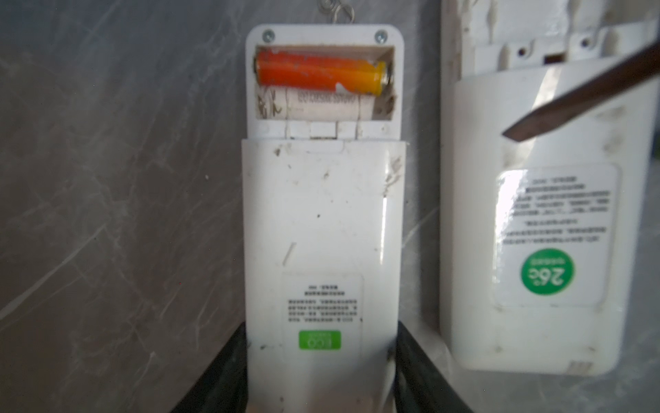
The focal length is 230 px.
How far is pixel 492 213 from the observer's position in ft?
0.239

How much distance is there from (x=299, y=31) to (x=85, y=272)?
0.158 m

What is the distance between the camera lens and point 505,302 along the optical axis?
0.076m

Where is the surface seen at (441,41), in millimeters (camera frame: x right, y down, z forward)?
(42, -52, 80)

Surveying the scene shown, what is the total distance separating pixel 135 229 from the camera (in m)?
0.116

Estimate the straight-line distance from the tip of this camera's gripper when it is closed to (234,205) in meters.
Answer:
0.064

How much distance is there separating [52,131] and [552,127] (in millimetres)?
207

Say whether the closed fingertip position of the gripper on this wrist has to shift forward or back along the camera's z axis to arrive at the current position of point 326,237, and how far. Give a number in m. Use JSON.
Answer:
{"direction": "back", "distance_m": 0.017}

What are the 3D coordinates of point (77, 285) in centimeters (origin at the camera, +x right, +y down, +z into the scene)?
(-13.6, 4.3, 12.8)

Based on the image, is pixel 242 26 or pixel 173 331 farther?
pixel 173 331

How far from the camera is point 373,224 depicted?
77 mm

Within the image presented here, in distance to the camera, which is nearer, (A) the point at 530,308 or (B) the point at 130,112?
(A) the point at 530,308

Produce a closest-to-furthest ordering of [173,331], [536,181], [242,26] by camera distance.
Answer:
[536,181] → [242,26] → [173,331]

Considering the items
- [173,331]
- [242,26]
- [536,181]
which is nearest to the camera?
[536,181]

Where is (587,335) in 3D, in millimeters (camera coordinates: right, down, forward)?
(85, 40, 74)

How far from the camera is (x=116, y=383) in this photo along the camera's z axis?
136mm

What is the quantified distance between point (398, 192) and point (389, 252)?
19mm

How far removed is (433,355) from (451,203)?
67 mm

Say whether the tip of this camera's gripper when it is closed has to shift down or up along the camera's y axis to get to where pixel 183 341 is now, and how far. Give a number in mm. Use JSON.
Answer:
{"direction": "down", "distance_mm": 18}

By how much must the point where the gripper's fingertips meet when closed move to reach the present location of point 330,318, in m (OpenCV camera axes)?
(0.004, -0.013, -0.014)

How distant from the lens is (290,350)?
0.268 feet

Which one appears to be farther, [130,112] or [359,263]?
[130,112]

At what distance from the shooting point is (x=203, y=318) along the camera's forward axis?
0.387ft

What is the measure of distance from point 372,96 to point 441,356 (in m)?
0.106

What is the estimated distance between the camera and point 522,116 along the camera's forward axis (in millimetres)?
67

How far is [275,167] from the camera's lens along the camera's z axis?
0.249 feet
